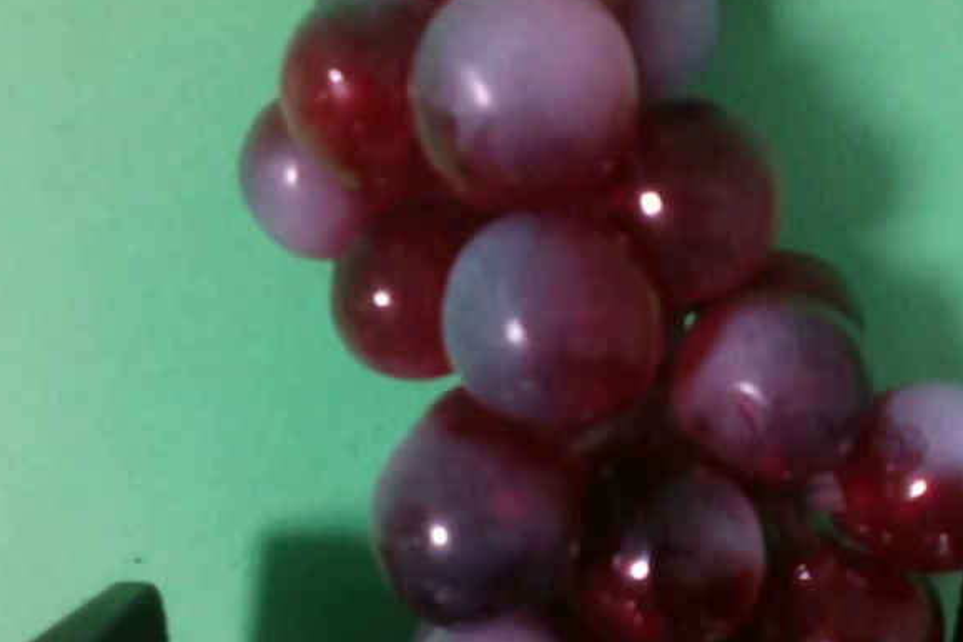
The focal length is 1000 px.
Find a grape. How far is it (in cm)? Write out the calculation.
Location: (564, 346)
Opposite edges: (513, 418), (592, 226)
Size in pixels = sqrt((592 - 513)^2 + (418 - 226)^2) = 208 px
True size ≈ 1.7 cm
Distance = focal length * true size / size in pixels = 1000 * 1.7 / 208 = 8.2 cm
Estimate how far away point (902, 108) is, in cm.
11.5
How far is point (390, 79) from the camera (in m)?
0.092
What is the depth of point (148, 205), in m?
0.128
